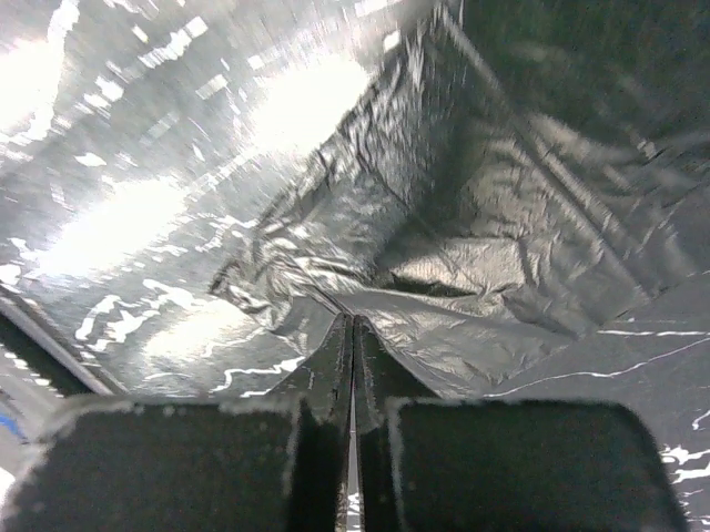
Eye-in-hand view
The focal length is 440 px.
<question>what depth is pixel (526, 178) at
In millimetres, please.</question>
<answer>133 mm.</answer>
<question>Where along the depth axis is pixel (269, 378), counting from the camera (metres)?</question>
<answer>0.21 m.</answer>
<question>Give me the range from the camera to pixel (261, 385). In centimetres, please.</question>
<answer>21 cm.</answer>
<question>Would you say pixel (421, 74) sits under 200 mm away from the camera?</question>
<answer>Yes.</answer>
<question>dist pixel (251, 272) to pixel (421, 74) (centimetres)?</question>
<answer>10 cm.</answer>
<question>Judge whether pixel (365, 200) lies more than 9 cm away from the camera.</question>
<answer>Yes.</answer>
